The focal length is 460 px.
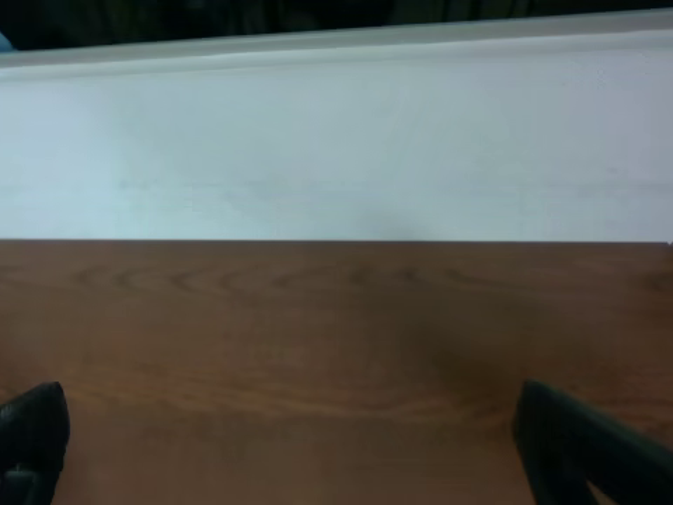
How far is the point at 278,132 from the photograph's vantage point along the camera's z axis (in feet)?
2.345

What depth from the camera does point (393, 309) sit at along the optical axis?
0.779m

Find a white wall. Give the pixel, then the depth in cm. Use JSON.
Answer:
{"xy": [292, 140], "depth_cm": 72.6}

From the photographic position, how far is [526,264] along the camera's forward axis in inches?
33.03

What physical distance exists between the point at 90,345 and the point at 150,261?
0.661ft

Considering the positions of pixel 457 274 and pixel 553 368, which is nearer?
pixel 553 368

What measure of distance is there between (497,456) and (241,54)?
2.100 feet

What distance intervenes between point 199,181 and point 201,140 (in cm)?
8.6

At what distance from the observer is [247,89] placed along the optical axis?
2.171 ft

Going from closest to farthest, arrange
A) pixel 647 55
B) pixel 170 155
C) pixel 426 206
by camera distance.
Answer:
pixel 647 55 < pixel 170 155 < pixel 426 206

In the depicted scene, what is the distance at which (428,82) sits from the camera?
652mm

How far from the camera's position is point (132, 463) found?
0.607 m

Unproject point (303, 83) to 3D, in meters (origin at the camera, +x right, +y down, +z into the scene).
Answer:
(-0.049, -0.245, 0.656)

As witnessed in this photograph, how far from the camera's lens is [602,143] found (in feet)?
2.351

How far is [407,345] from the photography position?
0.731 meters

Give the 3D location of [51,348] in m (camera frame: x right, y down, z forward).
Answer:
(-0.494, 0.167, 0.737)

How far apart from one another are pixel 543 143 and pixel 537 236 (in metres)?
0.204

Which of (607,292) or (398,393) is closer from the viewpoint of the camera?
(398,393)
